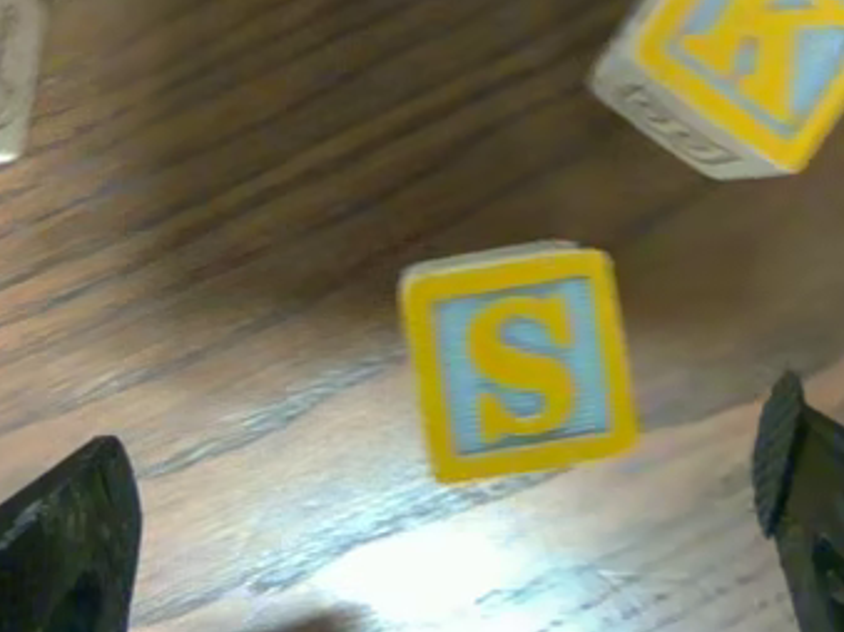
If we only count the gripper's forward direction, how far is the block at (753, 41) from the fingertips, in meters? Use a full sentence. In the gripper's forward direction, the gap from the tips to the block at (753, 41) measures 0.042 meters.
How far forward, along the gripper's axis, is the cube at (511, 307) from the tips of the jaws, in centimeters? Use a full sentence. Along the tool axis, the cube at (511, 307) sits beyond the tool tip by 2.5 centimeters.
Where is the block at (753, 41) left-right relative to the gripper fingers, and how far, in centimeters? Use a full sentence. The horizontal offset in the image from the tool tip to the block at (753, 41) is 4.6 centimeters right.
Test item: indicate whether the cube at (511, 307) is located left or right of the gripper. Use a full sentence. Relative to the gripper, the cube at (511, 307) is on the right.
